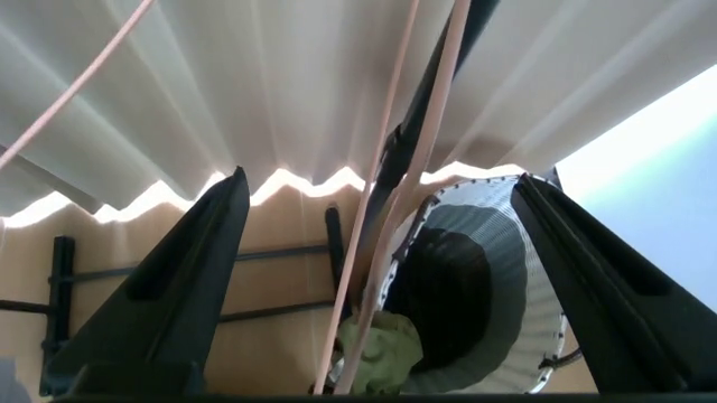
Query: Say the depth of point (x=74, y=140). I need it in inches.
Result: Looks like 27.1 in.
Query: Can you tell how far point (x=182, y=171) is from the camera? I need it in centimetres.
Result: 94.1 cm or so.
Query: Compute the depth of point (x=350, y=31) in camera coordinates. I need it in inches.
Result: 24.0 in from the camera.
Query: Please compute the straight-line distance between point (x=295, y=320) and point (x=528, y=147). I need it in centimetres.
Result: I get 83.2 cm.
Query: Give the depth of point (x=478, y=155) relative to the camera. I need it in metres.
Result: 1.117 m, roughly.
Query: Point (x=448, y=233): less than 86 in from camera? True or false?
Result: true
